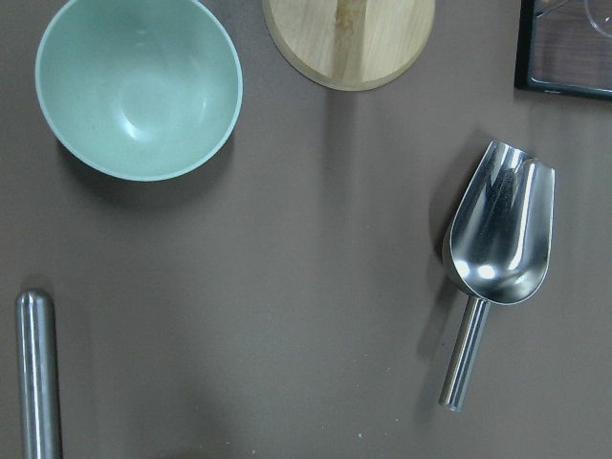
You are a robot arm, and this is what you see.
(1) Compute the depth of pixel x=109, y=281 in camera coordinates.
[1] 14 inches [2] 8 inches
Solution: [1]
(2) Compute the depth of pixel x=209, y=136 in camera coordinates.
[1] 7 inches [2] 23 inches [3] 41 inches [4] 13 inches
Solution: [4]
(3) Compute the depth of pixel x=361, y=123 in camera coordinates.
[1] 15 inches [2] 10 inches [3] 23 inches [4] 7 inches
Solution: [1]
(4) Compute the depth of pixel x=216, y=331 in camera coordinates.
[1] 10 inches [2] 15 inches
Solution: [2]
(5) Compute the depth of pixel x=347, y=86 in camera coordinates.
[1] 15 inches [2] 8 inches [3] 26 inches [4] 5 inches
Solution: [1]
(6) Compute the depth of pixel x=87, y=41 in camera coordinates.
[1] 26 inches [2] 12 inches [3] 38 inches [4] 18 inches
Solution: [2]
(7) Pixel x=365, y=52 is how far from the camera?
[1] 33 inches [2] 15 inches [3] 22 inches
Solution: [2]
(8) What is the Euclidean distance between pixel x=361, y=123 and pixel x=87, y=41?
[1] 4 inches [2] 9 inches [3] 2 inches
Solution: [2]
